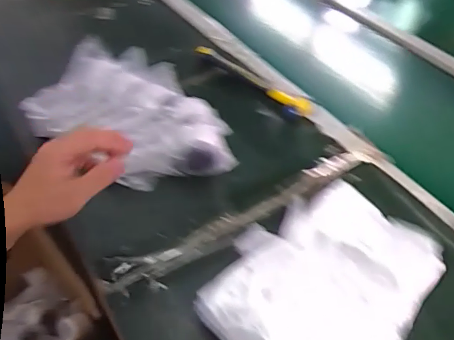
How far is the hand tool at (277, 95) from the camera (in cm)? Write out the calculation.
Edges: (194, 51), (312, 111)
Real size across the view: about 23.2 cm
Size in the image = sqrt((312 - 194)^2 + (111 - 51)^2) = 132 px
Focal length: about 440 px
Distance = focal length * real size / size in the image = 440 * 23.2 / 132 = 77.3 cm
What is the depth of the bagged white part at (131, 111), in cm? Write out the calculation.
Edges: (65, 70), (234, 168)
Real size across the view: about 28.4 cm
Size in the image = sqrt((234 - 65)^2 + (168 - 70)^2) = 195 px
Distance = focal length * real size / size in the image = 440 * 28.4 / 195 = 64.1 cm
